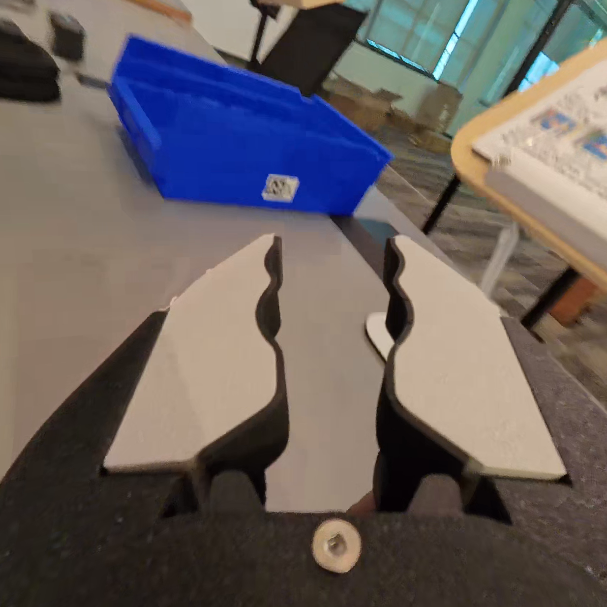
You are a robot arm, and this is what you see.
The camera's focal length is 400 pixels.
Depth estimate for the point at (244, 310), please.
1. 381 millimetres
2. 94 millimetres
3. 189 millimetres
2. 94 millimetres
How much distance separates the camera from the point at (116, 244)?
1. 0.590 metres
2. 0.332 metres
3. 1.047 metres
2. 0.332 metres
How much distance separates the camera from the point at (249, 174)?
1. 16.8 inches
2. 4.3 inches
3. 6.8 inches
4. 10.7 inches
1. 16.8 inches
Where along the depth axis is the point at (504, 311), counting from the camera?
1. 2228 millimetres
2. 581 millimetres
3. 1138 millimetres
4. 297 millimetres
1. 2228 millimetres
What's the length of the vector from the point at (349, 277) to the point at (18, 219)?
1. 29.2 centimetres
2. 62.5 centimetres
1. 29.2 centimetres
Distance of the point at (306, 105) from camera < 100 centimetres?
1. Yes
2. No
1. Yes
